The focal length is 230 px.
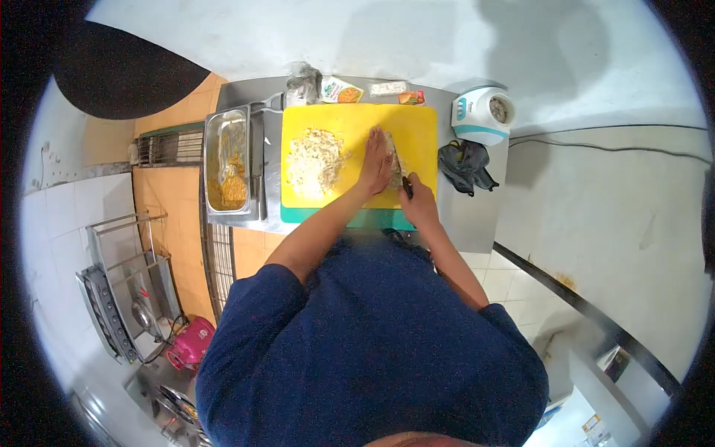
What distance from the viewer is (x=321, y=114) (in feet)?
1.902

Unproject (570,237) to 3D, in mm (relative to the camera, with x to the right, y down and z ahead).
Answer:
(724, 53, 594)

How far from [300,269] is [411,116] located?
481 millimetres

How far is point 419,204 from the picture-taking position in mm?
529

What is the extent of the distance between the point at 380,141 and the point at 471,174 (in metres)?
0.279

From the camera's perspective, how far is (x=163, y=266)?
4.631ft

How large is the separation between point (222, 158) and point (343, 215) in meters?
0.491

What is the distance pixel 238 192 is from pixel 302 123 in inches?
11.46

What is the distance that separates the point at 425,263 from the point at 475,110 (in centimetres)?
40.3

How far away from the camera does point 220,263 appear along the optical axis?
154.0 cm

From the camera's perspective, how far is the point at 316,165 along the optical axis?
0.587 metres

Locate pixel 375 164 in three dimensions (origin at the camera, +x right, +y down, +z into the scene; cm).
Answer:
(1.1, -14.2, 54.2)

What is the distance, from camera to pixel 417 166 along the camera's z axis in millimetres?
587

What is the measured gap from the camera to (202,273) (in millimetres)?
1547

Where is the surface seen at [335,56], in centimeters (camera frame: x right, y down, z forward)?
(-8.6, -40.0, 44.2)

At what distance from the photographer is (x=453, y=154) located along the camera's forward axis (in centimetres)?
60.0

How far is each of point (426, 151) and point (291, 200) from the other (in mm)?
402

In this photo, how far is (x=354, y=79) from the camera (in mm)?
575
